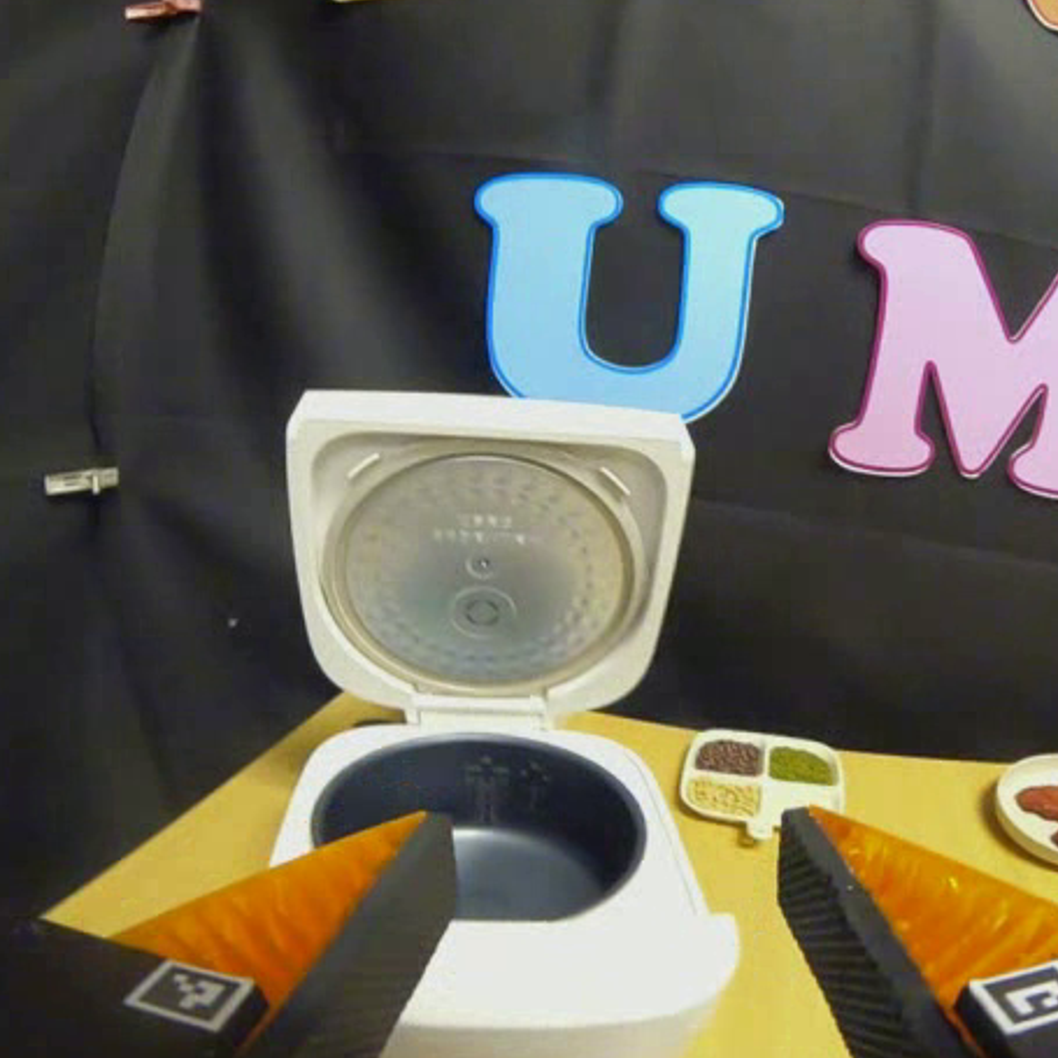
Tell me how wide the lid located at (484,508) is. Answer: 0.231 m
please estimate depth for the lid located at (484,508) Answer: 0.425 m
